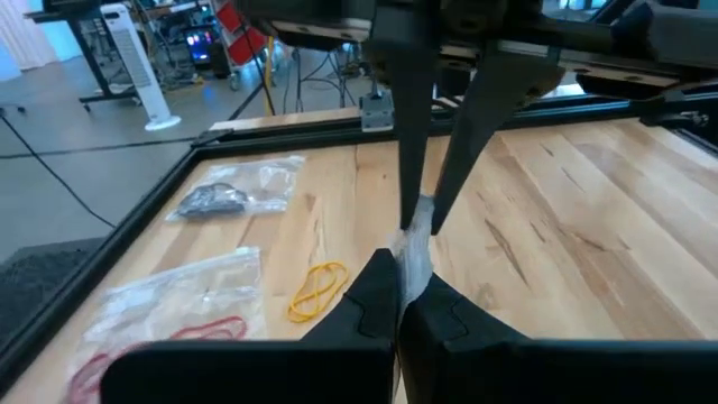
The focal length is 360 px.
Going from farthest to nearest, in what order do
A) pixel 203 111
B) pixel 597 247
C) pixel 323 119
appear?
pixel 203 111 → pixel 323 119 → pixel 597 247

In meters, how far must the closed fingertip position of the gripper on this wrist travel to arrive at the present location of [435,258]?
0.260

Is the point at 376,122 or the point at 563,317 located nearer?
the point at 563,317

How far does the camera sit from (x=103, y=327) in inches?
13.19

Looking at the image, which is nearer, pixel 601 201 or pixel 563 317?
pixel 563 317

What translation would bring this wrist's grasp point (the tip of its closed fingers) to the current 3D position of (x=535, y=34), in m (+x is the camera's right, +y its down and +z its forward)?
(0.057, -0.086, 0.031)

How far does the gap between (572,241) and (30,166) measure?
3.853 m

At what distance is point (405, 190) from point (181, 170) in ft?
1.704

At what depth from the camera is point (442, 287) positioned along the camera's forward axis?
3.09 inches

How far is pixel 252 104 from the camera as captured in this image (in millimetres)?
3457

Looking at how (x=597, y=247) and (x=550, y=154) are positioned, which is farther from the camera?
(x=550, y=154)

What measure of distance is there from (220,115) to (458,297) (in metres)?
3.762

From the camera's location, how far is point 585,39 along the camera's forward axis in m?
0.138

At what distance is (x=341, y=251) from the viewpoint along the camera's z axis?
0.387 meters

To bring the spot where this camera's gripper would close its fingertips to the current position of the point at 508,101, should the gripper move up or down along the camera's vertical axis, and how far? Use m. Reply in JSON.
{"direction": "up", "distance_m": 0.060}

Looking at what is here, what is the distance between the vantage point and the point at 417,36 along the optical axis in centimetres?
13.8

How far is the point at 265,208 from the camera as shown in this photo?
0.474 m

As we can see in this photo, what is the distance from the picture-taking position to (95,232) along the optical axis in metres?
1.954

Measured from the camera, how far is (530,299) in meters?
0.306

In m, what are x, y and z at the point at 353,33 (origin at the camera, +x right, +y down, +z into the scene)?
(-0.004, -0.076, 0.158)

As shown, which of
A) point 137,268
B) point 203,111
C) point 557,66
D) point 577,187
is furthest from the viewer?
point 203,111

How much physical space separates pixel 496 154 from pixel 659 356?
1.714 feet

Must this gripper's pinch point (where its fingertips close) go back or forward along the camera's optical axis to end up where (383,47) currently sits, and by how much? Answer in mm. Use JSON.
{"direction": "forward", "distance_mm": 30}

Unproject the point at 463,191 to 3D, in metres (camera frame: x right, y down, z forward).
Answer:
(0.127, -0.019, 0.454)

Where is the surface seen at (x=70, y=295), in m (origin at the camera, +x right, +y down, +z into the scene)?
(-0.292, 0.089, 0.359)

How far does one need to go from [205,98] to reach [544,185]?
425.6 cm

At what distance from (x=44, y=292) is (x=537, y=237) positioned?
776mm
